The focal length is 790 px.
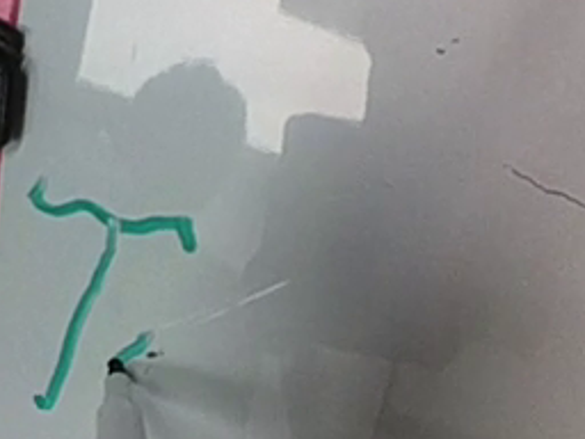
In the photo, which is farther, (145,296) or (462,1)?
(145,296)

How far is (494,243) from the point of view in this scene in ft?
0.41

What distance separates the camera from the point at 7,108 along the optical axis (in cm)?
12.0

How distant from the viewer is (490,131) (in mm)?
118

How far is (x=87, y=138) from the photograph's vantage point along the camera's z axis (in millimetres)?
125

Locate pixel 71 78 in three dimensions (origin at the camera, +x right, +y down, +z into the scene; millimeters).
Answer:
(-35, -23, 122)

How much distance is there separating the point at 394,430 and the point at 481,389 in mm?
17

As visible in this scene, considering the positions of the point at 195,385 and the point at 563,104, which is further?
the point at 195,385

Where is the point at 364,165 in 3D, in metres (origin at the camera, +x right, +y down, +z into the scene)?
(0.011, -0.008, 0.122)

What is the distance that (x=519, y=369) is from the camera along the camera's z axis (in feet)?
0.43

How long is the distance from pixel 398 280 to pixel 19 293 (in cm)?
6.7

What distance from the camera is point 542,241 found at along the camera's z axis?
0.12 meters

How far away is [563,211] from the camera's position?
0.397ft

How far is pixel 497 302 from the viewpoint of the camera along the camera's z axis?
0.419ft

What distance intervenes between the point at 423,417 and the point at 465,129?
0.05 meters

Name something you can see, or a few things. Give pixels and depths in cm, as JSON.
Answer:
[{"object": "whiteboard", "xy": [513, 131], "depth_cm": 11.7}, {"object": "short green stroke", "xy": [138, 346], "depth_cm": 13.8}]

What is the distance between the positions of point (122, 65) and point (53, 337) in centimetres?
5.3
